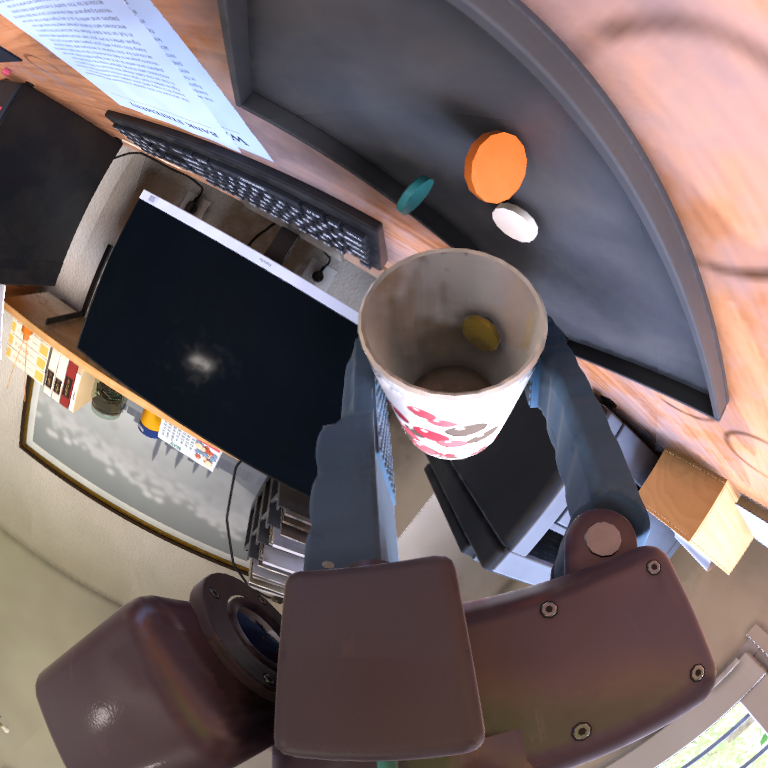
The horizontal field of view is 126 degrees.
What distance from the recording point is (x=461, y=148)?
0.108m

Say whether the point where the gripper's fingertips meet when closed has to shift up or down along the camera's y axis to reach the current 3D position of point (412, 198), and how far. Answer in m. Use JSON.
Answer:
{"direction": "up", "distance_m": 0.068}

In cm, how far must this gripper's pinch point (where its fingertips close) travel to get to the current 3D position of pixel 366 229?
14.8

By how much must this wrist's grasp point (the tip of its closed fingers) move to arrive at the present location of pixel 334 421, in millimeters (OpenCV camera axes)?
(-94, 87, 473)

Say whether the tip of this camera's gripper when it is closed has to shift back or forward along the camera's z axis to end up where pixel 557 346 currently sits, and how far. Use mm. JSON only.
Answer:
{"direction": "back", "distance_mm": 53}

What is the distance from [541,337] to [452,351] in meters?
0.103

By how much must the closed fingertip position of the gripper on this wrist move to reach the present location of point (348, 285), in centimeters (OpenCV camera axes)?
(-9.9, -26.9, 76.6)

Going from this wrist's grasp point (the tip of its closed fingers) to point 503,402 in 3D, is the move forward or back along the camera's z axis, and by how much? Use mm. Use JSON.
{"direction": "back", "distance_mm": 69}

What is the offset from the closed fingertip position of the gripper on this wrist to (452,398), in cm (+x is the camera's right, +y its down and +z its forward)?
(2.7, 1.9, -8.1)

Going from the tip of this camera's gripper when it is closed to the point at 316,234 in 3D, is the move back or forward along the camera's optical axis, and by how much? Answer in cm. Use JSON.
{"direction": "forward", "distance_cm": 19.4}

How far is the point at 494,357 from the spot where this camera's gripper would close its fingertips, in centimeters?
7.1

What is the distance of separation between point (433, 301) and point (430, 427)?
0.071 metres

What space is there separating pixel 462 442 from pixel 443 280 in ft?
0.276

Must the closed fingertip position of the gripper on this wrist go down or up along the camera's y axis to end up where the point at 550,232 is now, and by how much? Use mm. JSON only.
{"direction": "up", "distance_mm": 51}

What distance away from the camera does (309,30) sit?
0.231 ft

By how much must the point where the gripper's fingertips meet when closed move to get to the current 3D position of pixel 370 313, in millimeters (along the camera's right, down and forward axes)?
(-3, -18, -50)

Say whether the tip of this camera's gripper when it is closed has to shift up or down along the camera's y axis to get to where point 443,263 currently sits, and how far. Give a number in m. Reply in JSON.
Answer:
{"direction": "up", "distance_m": 0.045}

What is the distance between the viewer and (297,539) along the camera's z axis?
27.51 inches

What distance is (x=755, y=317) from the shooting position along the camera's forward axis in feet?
0.227

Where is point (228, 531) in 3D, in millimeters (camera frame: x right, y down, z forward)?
(-468, 444, 913)
